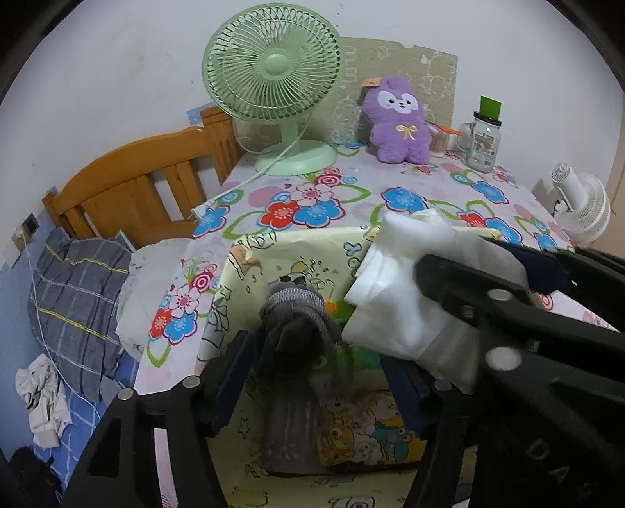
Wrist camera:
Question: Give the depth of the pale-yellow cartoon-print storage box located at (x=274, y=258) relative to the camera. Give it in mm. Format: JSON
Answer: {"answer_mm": 159}

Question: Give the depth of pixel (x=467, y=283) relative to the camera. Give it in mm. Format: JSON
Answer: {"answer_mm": 73}

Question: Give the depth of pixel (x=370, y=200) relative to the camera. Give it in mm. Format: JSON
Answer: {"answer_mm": 351}

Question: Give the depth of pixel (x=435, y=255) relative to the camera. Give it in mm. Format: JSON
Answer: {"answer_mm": 90}

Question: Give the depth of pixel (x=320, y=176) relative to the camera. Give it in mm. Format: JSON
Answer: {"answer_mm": 415}

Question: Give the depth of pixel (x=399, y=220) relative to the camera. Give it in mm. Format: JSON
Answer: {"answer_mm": 102}

